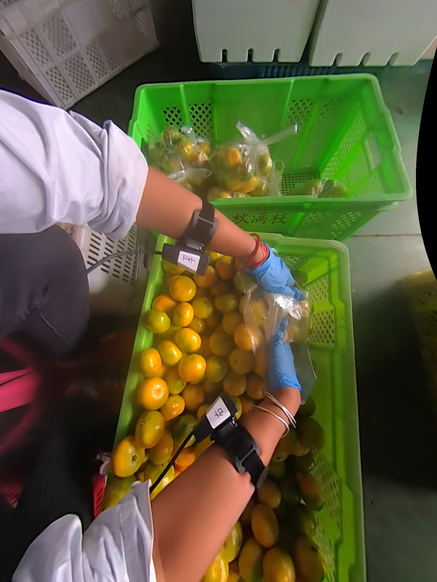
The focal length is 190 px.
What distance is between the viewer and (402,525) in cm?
51.4

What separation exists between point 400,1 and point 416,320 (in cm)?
95.9

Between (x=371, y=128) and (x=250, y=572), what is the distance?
0.966 metres

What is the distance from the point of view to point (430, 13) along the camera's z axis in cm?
57.4

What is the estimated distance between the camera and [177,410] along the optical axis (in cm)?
34.4

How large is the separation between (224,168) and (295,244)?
300 millimetres

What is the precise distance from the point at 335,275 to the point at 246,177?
1.092ft

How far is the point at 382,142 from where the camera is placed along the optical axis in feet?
1.530

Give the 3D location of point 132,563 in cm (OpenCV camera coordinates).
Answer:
(-7.0, 22.3, 15.3)

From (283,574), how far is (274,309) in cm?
40.8

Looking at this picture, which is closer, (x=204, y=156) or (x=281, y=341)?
(x=281, y=341)

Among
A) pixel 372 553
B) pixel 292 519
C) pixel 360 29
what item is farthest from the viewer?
pixel 360 29

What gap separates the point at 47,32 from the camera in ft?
2.226

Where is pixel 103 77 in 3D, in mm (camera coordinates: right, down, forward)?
(-546, -1017, 891)

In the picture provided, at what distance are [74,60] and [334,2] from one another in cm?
96.9

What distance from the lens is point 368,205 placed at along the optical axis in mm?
424

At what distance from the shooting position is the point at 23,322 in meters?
0.298

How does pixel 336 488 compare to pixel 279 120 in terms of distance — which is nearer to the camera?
pixel 336 488

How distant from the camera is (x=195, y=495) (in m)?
0.204

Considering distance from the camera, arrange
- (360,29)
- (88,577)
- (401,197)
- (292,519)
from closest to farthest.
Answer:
(88,577), (292,519), (401,197), (360,29)

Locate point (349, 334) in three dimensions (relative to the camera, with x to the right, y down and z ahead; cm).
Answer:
(24.0, 8.0, 34.3)

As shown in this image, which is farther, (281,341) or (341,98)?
(341,98)

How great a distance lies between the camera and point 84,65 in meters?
0.795
